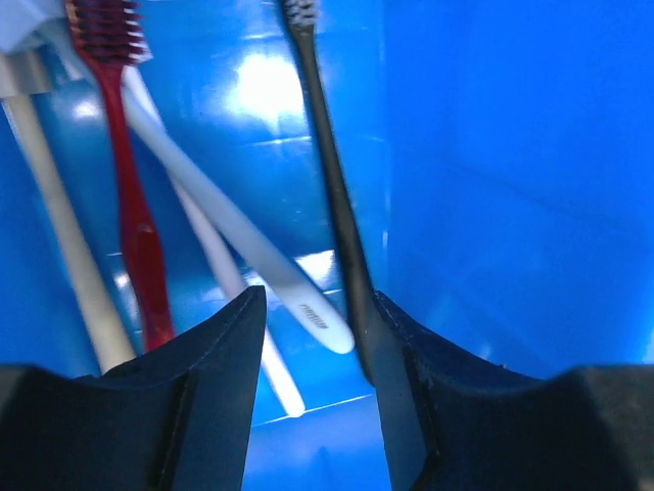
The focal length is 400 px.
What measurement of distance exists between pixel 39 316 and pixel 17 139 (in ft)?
0.178

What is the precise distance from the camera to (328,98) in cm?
14.2

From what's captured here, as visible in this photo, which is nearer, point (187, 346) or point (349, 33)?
point (187, 346)

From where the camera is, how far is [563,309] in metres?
0.082

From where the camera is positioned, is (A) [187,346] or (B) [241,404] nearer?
(A) [187,346]

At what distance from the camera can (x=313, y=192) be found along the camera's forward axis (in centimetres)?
15.7

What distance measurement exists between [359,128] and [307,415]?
14.2 cm

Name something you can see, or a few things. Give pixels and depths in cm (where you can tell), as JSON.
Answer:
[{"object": "red toothbrush", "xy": [133, 205], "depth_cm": 13.0}, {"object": "blue bin", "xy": [491, 153]}, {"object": "dark toothbrush", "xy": [329, 184], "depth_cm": 15.2}]

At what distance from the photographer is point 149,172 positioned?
0.137m

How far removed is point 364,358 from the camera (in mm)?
190

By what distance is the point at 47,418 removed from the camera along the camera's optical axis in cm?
3.8

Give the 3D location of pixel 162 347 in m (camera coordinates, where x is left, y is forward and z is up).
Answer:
(0.035, 0.089, -0.022)

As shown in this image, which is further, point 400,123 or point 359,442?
point 359,442

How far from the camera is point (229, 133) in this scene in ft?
0.461

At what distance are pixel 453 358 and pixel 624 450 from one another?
52 millimetres

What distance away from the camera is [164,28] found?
0.404 ft

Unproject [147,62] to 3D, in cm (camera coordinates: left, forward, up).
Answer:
(5.4, 12.6, 5.9)

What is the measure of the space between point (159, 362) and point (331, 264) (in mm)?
101
